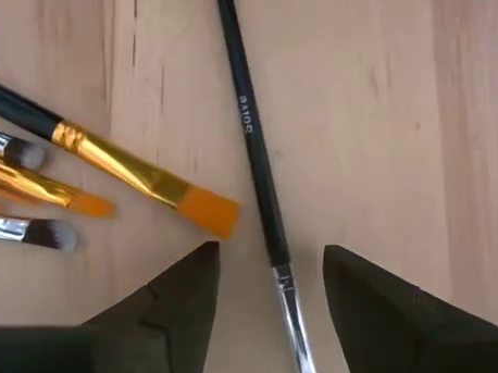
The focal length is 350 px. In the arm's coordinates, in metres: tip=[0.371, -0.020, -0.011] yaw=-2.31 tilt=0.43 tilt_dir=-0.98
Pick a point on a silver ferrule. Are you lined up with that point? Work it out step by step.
Silver ferrule: at (293, 315)
Where the gripper would land: (277, 258)
Gap right in the image ≈ 0.005 m
Gap up in the image ≈ -0.019 m
Image right, in the arm's axes = (cos(yaw), sin(yaw)) = (cos(-2.31), sin(-2.31)) = (-0.674, -0.739)
Image up, in the arm's axes = (-sin(yaw), cos(yaw)) = (0.739, -0.674)
Move = gap right × image right + gap up × image up = 0.005 × (-0.674, -0.739) + (-0.019) × (0.739, -0.674) = (-0.017, 0.009) m
New position = tip + move = (0.371, -0.020) + (-0.017, 0.009) = (0.354, -0.011) m
Length of the move = √((-0.017)² + 0.009²) = 0.019 m
Lined up (within 0.02 m)? 0.019 < 0.02, so yes
